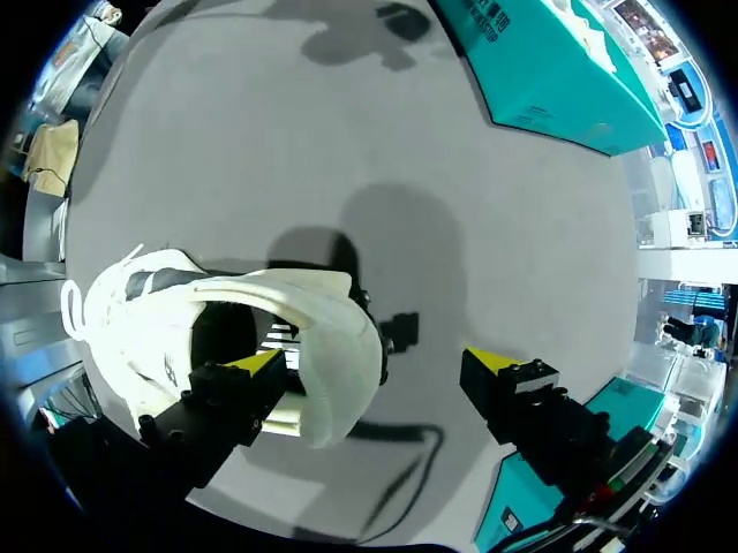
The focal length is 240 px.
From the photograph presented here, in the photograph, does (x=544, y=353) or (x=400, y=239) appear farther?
(x=544, y=353)

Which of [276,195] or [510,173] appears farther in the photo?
[510,173]

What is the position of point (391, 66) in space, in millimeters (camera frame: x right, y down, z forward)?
(18, -205, 189)

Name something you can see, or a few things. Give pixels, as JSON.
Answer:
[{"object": "heel collar", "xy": [340, 328]}]

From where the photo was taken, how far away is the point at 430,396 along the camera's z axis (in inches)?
7.77

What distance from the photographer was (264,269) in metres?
0.179

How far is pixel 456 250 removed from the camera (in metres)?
0.198

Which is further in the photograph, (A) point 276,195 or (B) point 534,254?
(B) point 534,254

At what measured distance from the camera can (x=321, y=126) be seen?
18.3 cm

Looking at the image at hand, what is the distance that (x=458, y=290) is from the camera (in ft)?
0.653

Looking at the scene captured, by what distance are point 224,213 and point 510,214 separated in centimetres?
25.7

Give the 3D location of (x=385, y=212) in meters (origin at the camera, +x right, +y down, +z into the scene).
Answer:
(0.009, -0.042, 0.191)

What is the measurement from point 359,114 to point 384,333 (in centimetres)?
19.0

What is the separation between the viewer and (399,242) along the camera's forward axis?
0.192 metres

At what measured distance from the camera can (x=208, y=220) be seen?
172 mm

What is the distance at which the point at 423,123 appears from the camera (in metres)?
0.194

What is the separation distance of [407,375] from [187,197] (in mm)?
253

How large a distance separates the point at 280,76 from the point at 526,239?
0.294 m
